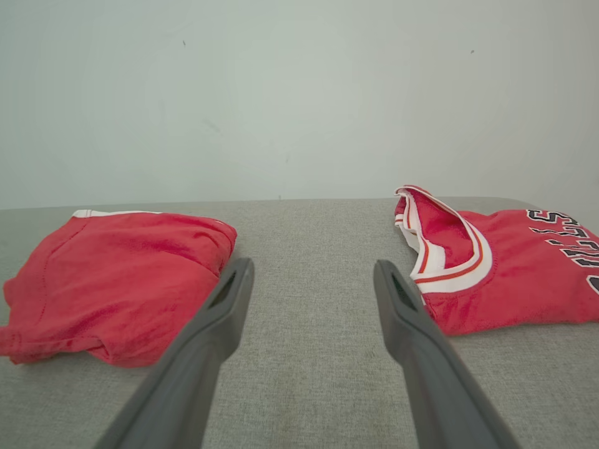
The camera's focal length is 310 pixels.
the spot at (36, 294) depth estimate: 8.7 in
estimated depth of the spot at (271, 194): 29.1 in
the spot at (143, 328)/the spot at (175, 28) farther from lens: the spot at (175, 28)
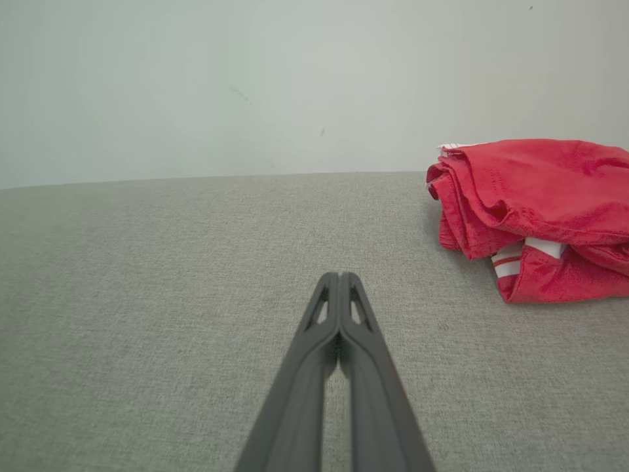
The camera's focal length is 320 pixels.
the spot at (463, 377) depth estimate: 6.6 in
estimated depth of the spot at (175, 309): 9.0 in
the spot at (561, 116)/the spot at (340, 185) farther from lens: the spot at (561, 116)
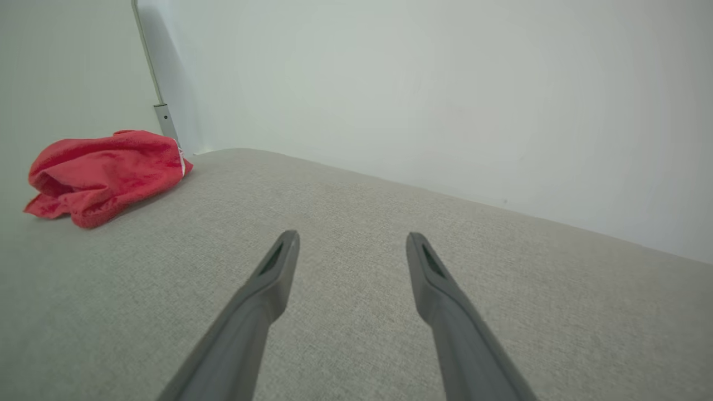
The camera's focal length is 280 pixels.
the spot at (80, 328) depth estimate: 7.9 in
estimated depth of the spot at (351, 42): 24.4 in
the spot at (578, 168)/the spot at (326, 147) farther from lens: the spot at (326, 147)
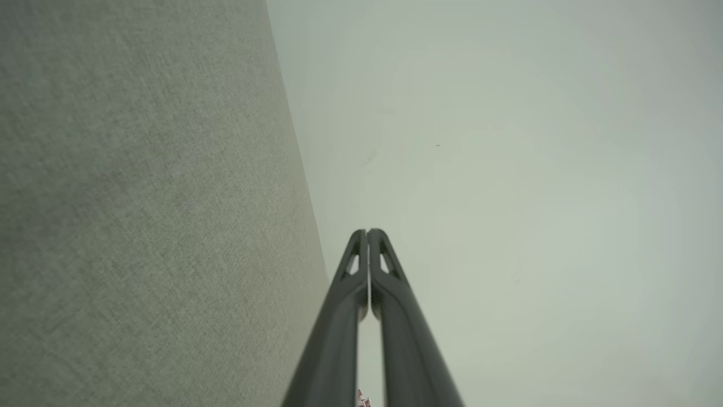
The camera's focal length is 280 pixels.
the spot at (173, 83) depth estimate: 5.9 in
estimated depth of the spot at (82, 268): 4.0 in
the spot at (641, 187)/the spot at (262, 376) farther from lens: the spot at (641, 187)
